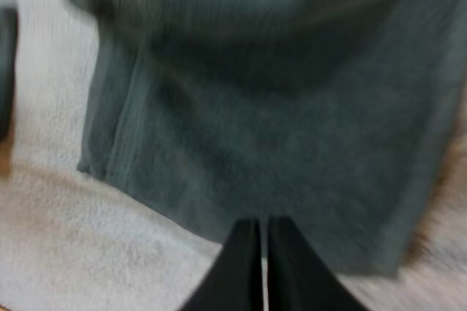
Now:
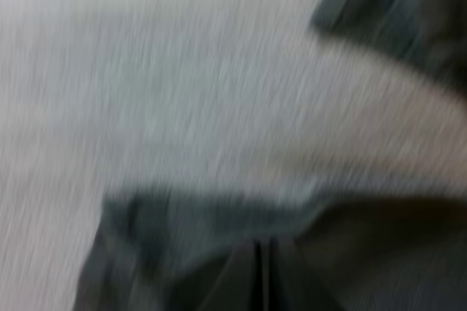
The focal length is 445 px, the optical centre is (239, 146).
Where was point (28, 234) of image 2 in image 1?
out of view
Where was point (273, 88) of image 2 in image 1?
out of view
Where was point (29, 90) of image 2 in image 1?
out of view
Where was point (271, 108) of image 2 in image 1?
out of view
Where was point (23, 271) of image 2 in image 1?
[56, 4]
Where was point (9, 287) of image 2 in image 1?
[49, 20]
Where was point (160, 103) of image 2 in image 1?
out of view
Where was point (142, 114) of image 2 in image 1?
out of view
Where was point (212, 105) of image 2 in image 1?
out of view
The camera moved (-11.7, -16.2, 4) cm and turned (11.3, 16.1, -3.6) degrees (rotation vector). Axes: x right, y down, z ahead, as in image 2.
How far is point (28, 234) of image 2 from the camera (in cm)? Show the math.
In image 1: out of view, so can't triangulate
Depth ~ 34.4 cm
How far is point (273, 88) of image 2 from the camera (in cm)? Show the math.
In image 1: out of view, so can't triangulate
Depth ~ 31.0 cm
